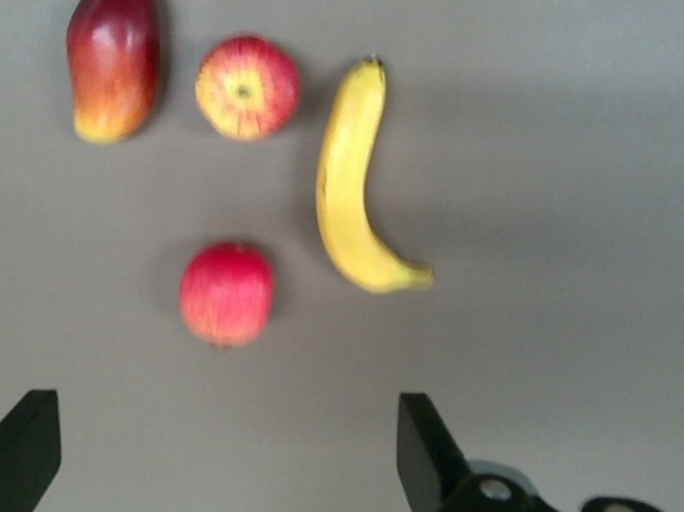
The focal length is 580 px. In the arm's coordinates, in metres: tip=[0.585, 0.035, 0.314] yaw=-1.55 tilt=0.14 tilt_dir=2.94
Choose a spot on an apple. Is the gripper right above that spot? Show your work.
Apple: pixel (248, 80)
Going straight down, the gripper lands at: (263, 194)
Offset right in the image ≈ -0.007 m
Offset up in the image ≈ 0.094 m
Image right, in the arm's axes = (cos(yaw), sin(yaw)) = (cos(-1.55), sin(-1.55)) = (0.021, -1.000)
Image up, in the arm's axes = (-sin(yaw), cos(yaw)) = (1.000, 0.021)
Move = offset right * image right + offset up * image up = -0.007 * (0.021, -1.000) + 0.094 * (1.000, 0.021) = (0.094, 0.009) m
Goal = tip + move = (0.585, 0.035) + (0.094, 0.009) = (0.679, 0.044) m
Distance to move = sqrt(0.094^2 + 0.009^2) = 0.094 m
Lined up (within 0.02 m)? 0.094 >= 0.02, so no
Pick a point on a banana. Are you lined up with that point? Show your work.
Banana: pixel (359, 254)
Going straight down, the gripper lands at: (263, 194)
Offset right in the image ≈ 0.076 m
Offset up in the image ≈ -0.042 m
Image right, in the arm's axes = (cos(yaw), sin(yaw)) = (cos(-1.55), sin(-1.55)) = (0.021, -1.000)
Image up, in the arm's axes = (-sin(yaw), cos(yaw)) = (1.000, 0.021)
Move = offset right * image right + offset up * image up = 0.076 * (0.021, -1.000) + (-0.042) * (1.000, 0.021) = (-0.040, -0.077) m
Goal = tip + move = (0.585, 0.035) + (-0.040, -0.077) = (0.545, -0.042) m
Distance to move = sqrt((-0.040)^2 + (-0.077)^2) = 0.087 m
Lined up (within 0.02 m)? 0.087 >= 0.02, so no
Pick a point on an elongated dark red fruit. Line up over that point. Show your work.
Elongated dark red fruit: pixel (113, 39)
Going straight down, the gripper lands at: (263, 194)
Offset right in the image ≈ -0.100 m
Offset up in the image ≈ 0.124 m
Image right, in the arm's axes = (cos(yaw), sin(yaw)) = (cos(-1.55), sin(-1.55)) = (0.021, -1.000)
Image up, in the arm's axes = (-sin(yaw), cos(yaw)) = (1.000, 0.021)
Move = offset right * image right + offset up * image up = -0.100 * (0.021, -1.000) + 0.124 * (1.000, 0.021) = (0.122, 0.103) m
Goal = tip + move = (0.585, 0.035) + (0.122, 0.103) = (0.707, 0.138) m
Distance to move = sqrt(0.122^2 + 0.103^2) = 0.160 m
Lined up before moving (within 0.02 m)? 0.160 >= 0.02, so no
